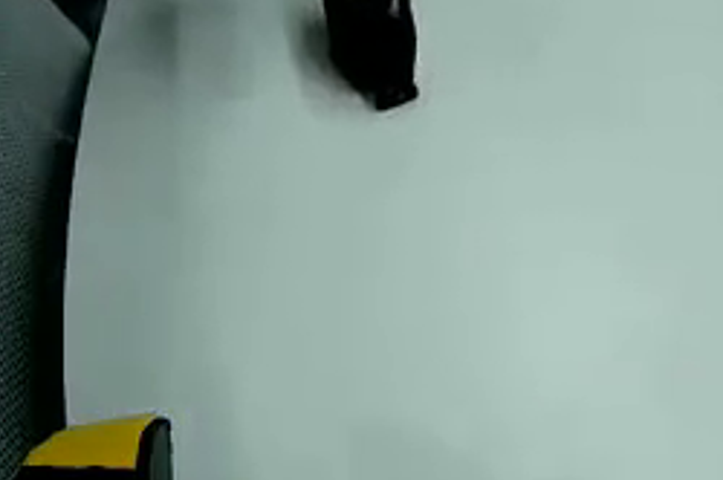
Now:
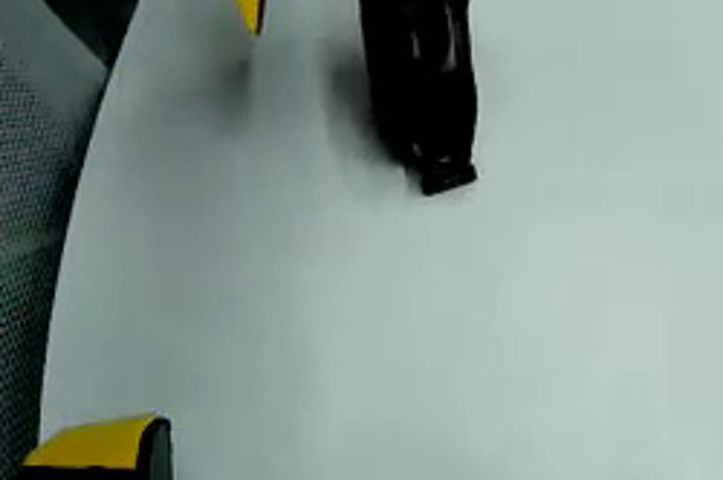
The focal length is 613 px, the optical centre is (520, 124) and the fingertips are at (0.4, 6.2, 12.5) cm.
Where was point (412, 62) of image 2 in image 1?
[363, 1]
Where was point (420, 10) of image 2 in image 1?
out of view
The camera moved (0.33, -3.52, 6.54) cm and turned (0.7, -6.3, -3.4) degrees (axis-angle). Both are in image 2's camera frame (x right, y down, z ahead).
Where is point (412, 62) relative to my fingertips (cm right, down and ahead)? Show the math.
In image 1: (363, 1)
Lens distortion: too large to triangulate
Estimated depth ≈ 25.5 cm
Right of the camera = (x − centre x) × depth / focal length = (412 − 520) × 25.5 / 613 = -4.5 cm
Down from the camera = (y − centre y) × depth / focal length = (62 − 124) × 25.5 / 613 = -2.6 cm
Offset = (right, down, depth) − fingertips = (-4.5, -2.6, 25.5) − (0.4, 6.2, 12.5) = (-4.9, -8.8, 13.0) cm
Between the fingers? no
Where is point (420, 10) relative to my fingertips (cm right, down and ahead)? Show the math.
In image 1: out of view, so can't triangulate
Estimated depth ≈ 25.1 cm
Right of the camera ≈ -4.2 cm
Down from the camera ≈ -4.8 cm
Offset = (right, down, depth) − fingertips = (-4.2, -4.8, 25.1) − (0.4, 6.2, 12.5) = (-4.6, -11.0, 12.6) cm
Between the fingers? no
